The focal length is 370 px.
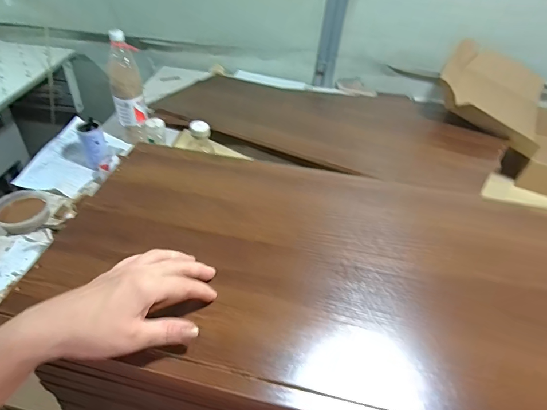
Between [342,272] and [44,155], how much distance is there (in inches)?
38.81

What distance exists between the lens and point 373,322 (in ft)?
1.205

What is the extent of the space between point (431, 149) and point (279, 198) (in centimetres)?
64.4

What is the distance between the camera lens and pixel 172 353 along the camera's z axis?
1.036 ft

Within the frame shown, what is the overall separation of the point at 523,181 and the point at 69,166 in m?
1.278

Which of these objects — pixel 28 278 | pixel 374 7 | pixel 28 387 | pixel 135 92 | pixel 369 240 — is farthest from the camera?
pixel 374 7

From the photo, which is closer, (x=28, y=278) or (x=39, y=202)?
(x=28, y=278)

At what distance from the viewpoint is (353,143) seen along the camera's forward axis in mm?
1140

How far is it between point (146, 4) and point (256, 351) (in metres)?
1.719

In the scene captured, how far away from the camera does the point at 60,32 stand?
1.536 metres

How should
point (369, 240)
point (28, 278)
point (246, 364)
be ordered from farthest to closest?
point (369, 240) → point (28, 278) → point (246, 364)

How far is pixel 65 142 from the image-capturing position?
1055 mm

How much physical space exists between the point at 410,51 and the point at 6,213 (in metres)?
1.402

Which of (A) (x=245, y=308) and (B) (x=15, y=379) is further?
(A) (x=245, y=308)

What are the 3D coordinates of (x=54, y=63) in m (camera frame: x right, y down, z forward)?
(-0.934, -0.595, 1.526)

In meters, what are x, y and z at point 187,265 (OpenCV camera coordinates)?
(-0.088, 0.062, 0.358)

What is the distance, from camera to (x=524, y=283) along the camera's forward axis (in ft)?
1.343

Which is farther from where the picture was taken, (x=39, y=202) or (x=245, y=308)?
(x=39, y=202)

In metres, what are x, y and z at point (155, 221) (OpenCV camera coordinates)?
(-0.147, 0.021, 0.439)

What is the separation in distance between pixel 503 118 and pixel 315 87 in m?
0.647

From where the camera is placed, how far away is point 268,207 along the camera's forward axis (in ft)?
1.665

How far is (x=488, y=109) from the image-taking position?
114.9 centimetres

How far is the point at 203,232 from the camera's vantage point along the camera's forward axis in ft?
1.474
